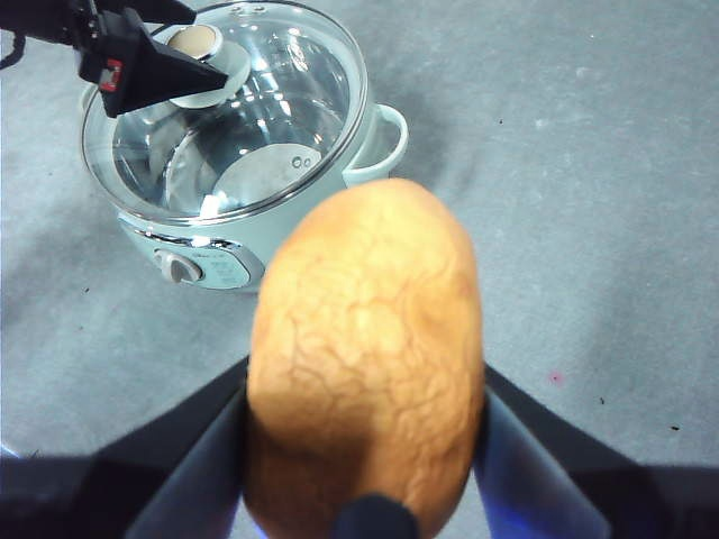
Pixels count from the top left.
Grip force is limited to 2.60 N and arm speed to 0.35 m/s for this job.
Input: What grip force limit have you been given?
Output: 2.60 N
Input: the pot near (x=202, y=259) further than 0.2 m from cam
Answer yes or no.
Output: Yes.
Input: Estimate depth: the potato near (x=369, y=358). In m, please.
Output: 0.088
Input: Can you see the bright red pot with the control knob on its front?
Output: The pot with the knob is pale green-blue, not bright red.
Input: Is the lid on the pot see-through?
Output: Yes, it's clear.
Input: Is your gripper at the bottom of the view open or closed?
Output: Closed around an object
